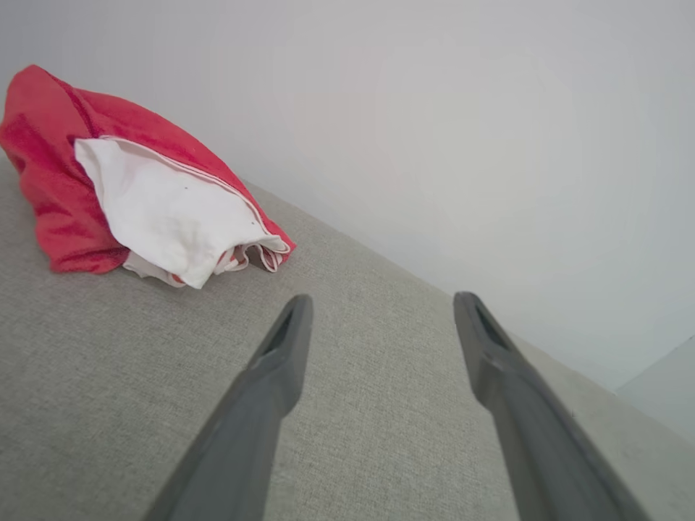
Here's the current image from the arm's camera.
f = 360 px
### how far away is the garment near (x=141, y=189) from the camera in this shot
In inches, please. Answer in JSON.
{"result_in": 9.5}

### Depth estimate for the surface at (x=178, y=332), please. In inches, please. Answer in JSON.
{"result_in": 9.5}

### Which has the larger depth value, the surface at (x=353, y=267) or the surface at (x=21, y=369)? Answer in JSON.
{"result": "surface at (x=353, y=267)"}

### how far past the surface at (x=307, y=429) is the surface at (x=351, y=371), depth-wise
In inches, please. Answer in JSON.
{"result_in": 1.9}

